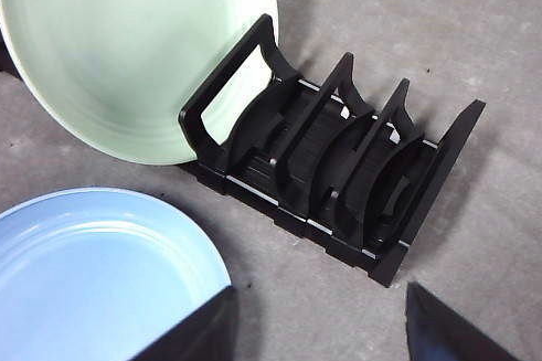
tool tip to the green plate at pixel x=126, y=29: 11in
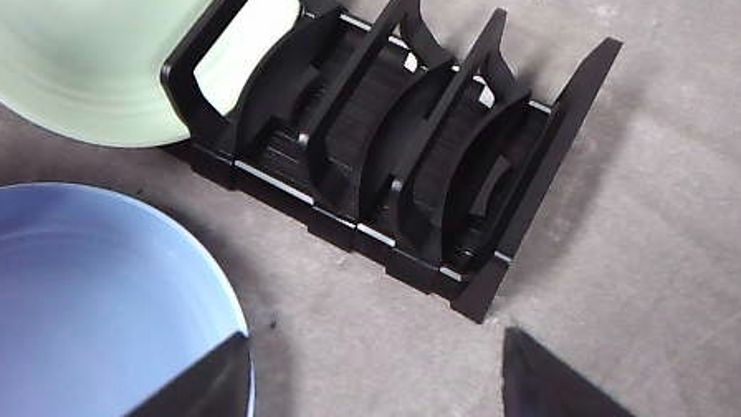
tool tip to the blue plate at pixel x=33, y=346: 10in
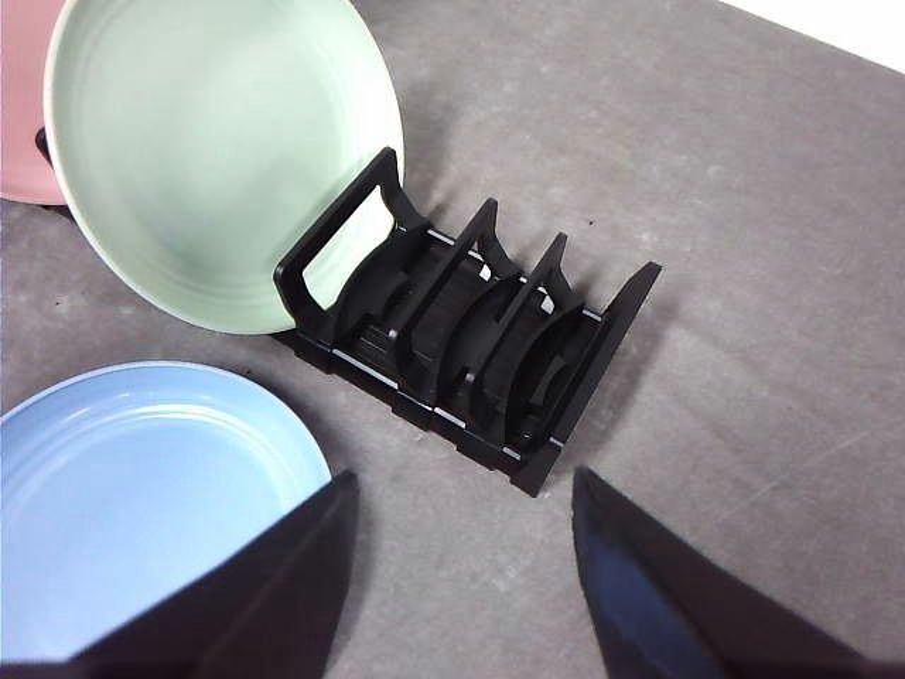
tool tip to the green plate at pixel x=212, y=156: 11in
